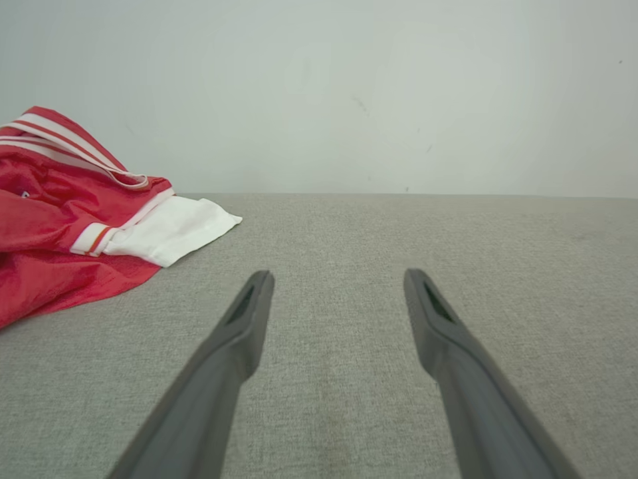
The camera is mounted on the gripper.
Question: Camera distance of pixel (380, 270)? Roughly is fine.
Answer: 26 cm

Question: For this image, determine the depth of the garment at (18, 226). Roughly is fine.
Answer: 21 cm

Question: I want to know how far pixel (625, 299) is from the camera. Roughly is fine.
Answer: 24 cm

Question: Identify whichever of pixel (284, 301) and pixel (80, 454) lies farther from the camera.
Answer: pixel (284, 301)

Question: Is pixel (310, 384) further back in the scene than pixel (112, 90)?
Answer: no

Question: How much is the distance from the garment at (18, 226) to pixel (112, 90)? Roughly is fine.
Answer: 43 cm

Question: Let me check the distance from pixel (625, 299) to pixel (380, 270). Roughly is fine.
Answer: 19 cm

